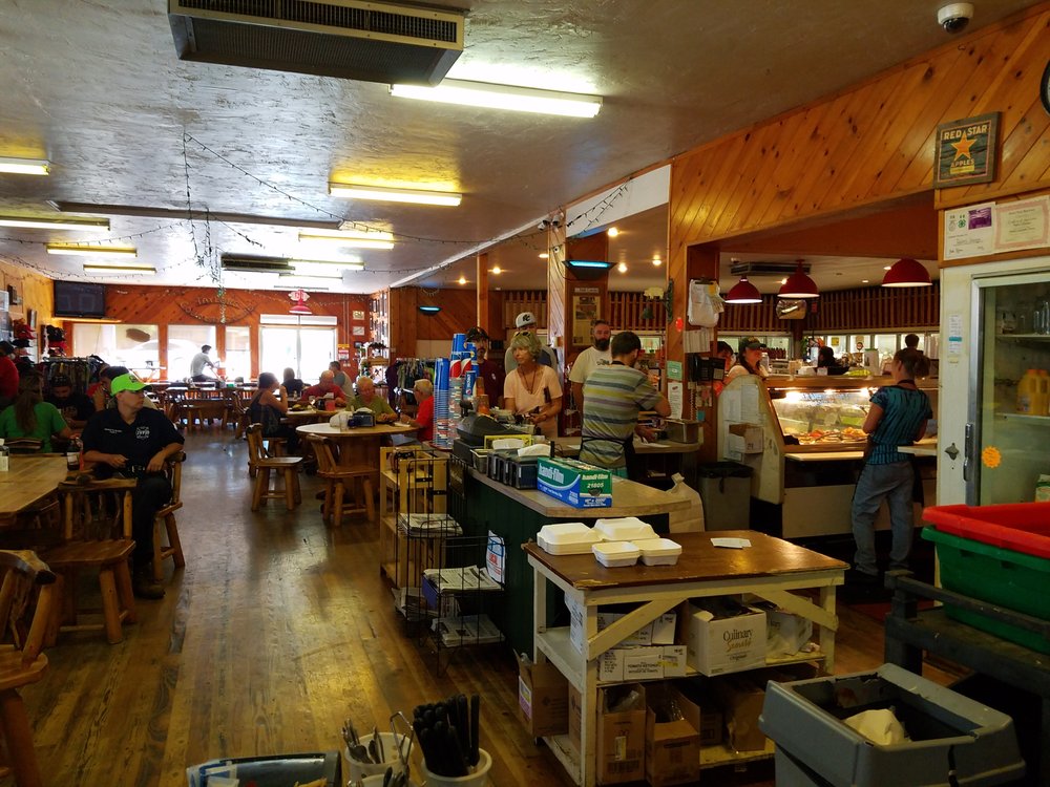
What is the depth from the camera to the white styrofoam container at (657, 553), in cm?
301.0
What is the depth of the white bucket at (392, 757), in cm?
221.7
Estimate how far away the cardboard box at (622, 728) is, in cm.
284.2
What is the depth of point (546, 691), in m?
3.141
